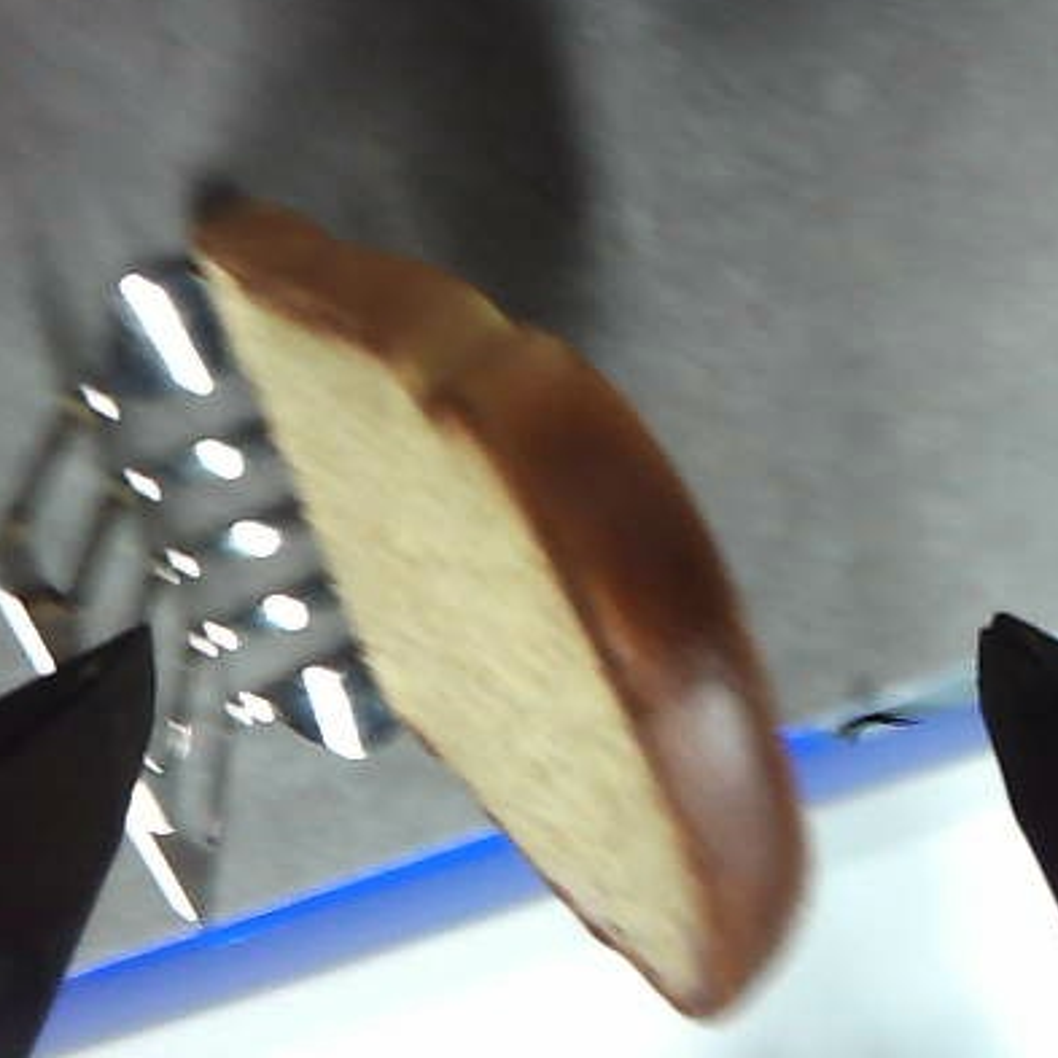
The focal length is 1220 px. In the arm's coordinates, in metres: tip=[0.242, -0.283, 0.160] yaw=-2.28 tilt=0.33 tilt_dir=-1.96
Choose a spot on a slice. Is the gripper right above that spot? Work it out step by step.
Slice: pixel (502, 604)
Spot straight below the gripper: (515, 610)
Offset right in the picture ~ 0.000 m
Offset up in the picture ~ -0.004 m
Picture right, in the arm's axes = (cos(yaw), sin(yaw)) = (cos(-2.28), sin(-2.28)) = (-0.651, -0.759)
Picture up, in the arm's axes = (-sin(yaw), cos(yaw)) = (0.759, -0.651)
Move = offset right * picture right + offset up * picture up = 0.000 * (-0.651, -0.759) + (-0.004) * (0.759, -0.651) = (-0.003, 0.003) m
Goal = tip + move = (0.242, -0.283) + (-0.003, 0.003) = (0.239, -0.280) m
Length of the move = sqrt((-0.003)**2 + 0.003**2) = 0.004 m
Lined up (within 0.02 m)? 0.004 < 0.02, so yes
